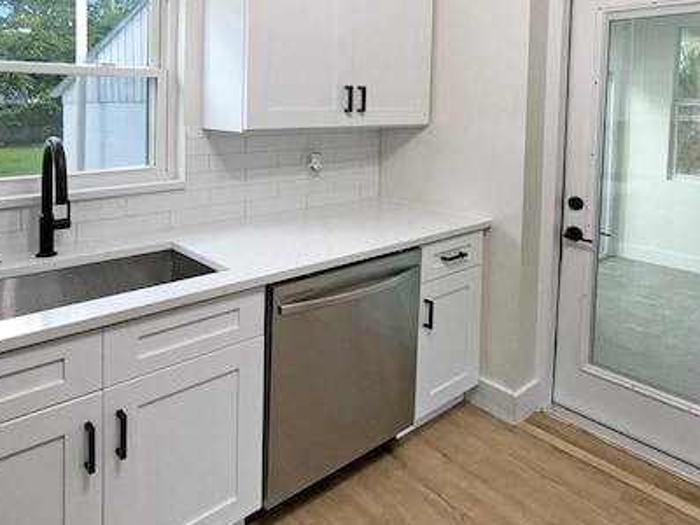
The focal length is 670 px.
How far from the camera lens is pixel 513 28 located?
2.75m

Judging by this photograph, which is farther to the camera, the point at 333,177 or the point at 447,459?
the point at 333,177

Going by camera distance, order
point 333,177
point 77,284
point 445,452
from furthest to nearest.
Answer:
point 333,177 > point 445,452 > point 77,284

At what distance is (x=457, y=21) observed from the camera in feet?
9.83

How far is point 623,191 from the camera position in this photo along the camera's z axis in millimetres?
2694

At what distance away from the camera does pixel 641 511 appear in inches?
92.2

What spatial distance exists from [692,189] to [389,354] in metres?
1.30

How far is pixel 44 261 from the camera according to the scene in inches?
86.2

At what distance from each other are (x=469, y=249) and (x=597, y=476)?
1.06m

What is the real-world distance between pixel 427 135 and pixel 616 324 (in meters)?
1.23

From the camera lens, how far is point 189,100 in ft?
8.73

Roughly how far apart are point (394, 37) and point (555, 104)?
751 millimetres

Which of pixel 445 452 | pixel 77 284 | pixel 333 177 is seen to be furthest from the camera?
pixel 333 177

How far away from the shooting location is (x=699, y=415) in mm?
2509

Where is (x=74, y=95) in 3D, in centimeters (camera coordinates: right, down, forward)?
(-98, -60, 245)

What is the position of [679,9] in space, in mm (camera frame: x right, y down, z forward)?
(1209, -924, 2406)

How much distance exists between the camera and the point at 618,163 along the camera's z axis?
2700 mm

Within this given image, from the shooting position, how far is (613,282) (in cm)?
277

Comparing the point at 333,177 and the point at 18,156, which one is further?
the point at 333,177

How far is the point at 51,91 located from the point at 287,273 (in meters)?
1.09

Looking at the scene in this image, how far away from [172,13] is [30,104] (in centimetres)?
64

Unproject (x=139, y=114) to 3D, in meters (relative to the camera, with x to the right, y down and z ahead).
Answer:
(-0.81, -0.57, 2.62)

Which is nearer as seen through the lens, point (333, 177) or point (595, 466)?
point (595, 466)
